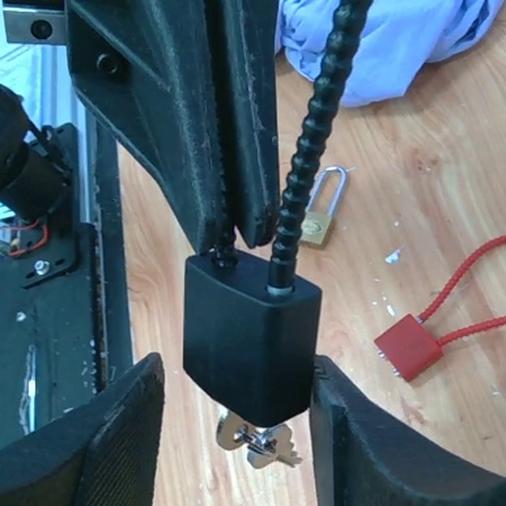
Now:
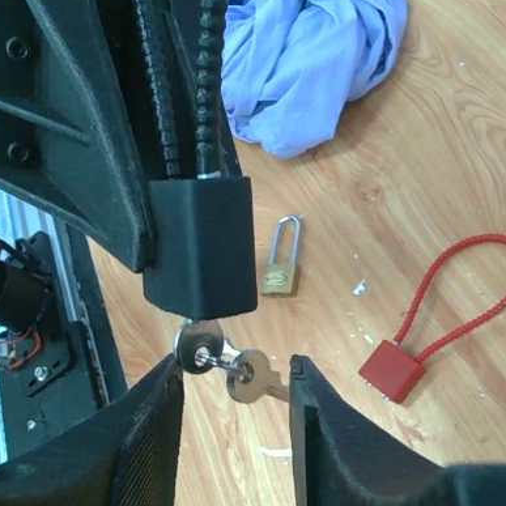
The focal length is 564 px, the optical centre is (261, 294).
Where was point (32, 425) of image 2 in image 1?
[21, 317]
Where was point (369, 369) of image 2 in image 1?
[385, 341]
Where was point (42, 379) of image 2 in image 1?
[41, 274]
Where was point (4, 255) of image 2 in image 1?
[29, 137]
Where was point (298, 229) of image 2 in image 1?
[343, 182]
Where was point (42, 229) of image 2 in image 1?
[72, 121]
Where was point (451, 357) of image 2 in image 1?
[473, 348]
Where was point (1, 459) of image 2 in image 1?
out of view
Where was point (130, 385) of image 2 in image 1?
[131, 300]
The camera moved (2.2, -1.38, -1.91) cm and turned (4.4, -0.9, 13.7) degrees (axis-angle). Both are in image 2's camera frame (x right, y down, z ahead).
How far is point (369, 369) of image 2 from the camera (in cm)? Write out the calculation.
In image 1: (385, 341)
Lens distortion: small
Without the rotation = (385, 341) rotated by (-4.4, 0.9, -13.7) degrees = (408, 353)
Disparity in x = 408 - 369 = 39 px
Pixels from centre = 408 - 261 = 147 px
Depth = (focal length * move right - pixels from centre * move ahead) / disparity = (564 * 2.2 - 147 * (-1.91)) / 39 = (1240.8 - (-280.77)) / 39 = 1521.57 / 39 = 39.0 cm
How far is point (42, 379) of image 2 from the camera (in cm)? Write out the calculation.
In image 1: (41, 274)
Lens distortion: small
Without the rotation = (41, 274) rotated by (-4.4, 0.9, -13.7) degrees = (57, 368)
Disparity in x = 57 - 42 = 15 px
Pixels from centre = 57 - 261 = -204 px
Depth = (focal length * move right - pixels from centre * move ahead) / disparity = (564 * 2.2 - (-204) * (-1.91)) / 15 = (1240.8 - 389.64) / 15 = 851.16 / 15 = 56.7 cm
